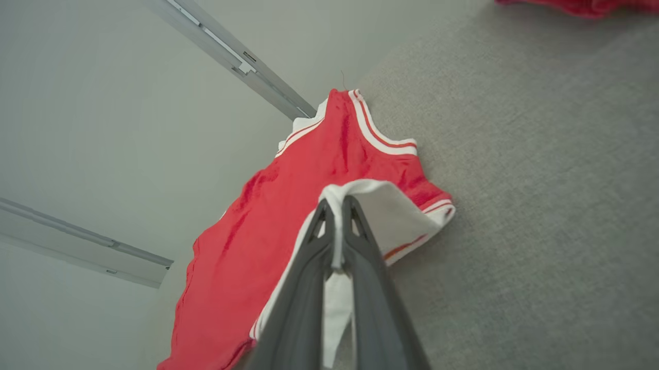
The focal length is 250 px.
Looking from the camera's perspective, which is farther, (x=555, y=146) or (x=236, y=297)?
(x=236, y=297)

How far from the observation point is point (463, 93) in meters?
0.19

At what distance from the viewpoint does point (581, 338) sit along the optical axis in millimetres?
98

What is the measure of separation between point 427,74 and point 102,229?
1.34 meters

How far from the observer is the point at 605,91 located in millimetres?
128

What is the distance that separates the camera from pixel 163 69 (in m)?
0.65

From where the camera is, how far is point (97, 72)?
0.64m

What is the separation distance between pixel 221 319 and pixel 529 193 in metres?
0.30

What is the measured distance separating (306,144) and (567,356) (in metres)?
0.29

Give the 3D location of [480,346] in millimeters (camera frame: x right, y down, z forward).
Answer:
(73, 79, 121)

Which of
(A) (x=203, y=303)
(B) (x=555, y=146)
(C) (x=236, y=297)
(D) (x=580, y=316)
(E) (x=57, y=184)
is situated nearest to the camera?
(D) (x=580, y=316)

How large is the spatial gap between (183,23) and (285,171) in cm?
51.2

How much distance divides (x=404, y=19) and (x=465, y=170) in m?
0.60

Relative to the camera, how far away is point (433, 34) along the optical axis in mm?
261

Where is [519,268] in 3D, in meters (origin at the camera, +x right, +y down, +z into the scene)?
(0.093, 0.041, 0.122)

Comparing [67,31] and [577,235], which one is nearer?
[577,235]

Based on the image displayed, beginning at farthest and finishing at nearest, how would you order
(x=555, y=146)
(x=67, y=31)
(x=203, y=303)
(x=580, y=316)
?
(x=67, y=31) > (x=203, y=303) > (x=555, y=146) > (x=580, y=316)

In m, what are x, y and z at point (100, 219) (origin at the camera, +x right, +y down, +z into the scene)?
(-0.913, 0.140, 0.995)

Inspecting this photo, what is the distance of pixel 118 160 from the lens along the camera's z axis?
82.1 centimetres

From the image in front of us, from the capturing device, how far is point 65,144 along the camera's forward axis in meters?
0.76

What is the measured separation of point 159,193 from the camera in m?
0.93

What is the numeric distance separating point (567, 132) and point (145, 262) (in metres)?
1.47

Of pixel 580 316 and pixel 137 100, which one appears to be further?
pixel 137 100
